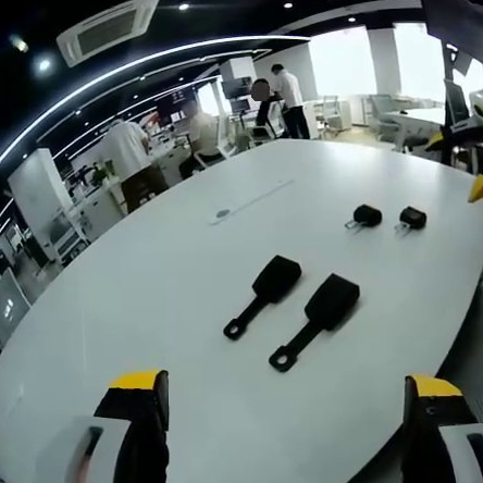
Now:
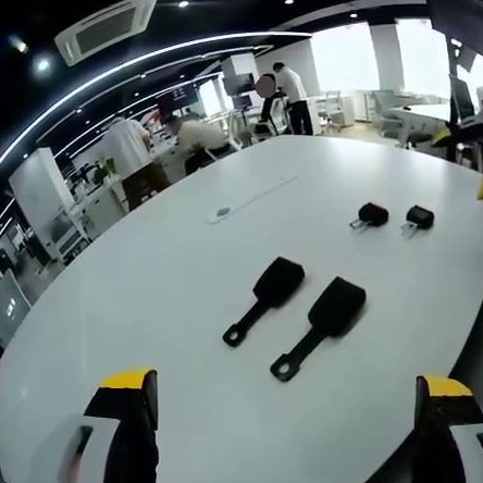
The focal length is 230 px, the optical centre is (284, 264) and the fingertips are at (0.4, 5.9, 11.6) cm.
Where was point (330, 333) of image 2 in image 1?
[325, 326]
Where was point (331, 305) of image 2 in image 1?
[327, 300]
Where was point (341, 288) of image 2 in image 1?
[335, 284]
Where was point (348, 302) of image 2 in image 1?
[343, 298]
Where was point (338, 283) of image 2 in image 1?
[333, 279]
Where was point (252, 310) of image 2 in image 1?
[252, 305]
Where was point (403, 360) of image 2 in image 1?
[394, 354]
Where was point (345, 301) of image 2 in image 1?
[340, 297]
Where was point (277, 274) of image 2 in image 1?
[275, 272]
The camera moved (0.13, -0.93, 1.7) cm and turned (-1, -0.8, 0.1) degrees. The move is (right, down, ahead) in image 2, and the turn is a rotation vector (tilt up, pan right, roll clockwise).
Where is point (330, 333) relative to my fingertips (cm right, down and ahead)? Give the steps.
In image 1: (325, 326)
Lens distortion: small
Without the rotation = (325, 326) rotated by (1, 0.8, -0.1) degrees = (328, 322)
Shift in y = 322 - 333 = -11 px
Pixels from centre = 322 - 264 = 58 px
Depth = (focal length · move down - pixels from centre · move ahead) / shift = (230 · (-0.93) - 58 · 1.7) / (-11) = (-213.9 - 98.6) / (-11) = -312.5 / (-11) = 28.4 cm
Right of the camera ≈ 6.0 cm
Down from the camera ≈ 8.9 cm
Offset = (right, down, depth) - fingertips = (6.0, 8.9, 28.4) - (0.4, 5.9, 11.6) = (5.6, 3.0, 16.8) cm
If I closed now, would that point be between the fingertips? no
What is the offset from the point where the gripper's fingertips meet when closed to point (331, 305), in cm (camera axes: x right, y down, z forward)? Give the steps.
In image 1: (327, 300)
Lens distortion: small
Without the rotation = (327, 300) rotated by (1, 0.8, -0.1) degrees = (330, 296)
Shift in y = 296 - 305 = -9 px, too small to triangulate
Depth by eye ≈ 28.6 cm
Right of the camera ≈ 6.1 cm
Down from the camera ≈ 5.3 cm
Offset = (right, down, depth) - fingertips = (6.1, 5.3, 28.6) - (0.4, 5.9, 11.6) = (5.7, -0.6, 17.0) cm
If I closed now, would that point be between the fingertips? no
